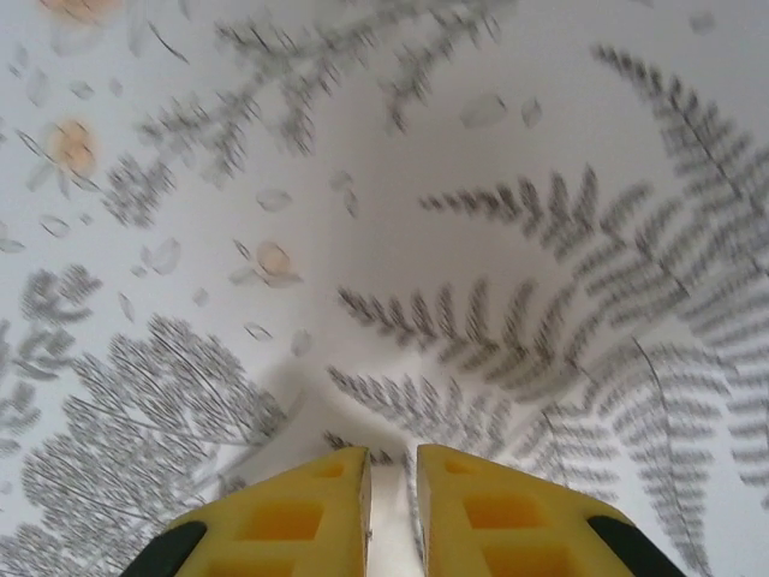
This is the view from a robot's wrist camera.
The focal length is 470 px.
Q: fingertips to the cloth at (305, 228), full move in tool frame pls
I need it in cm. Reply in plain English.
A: The cloth at (305, 228) is 2.0 cm left, 3.8 cm up and 3.7 cm forward.
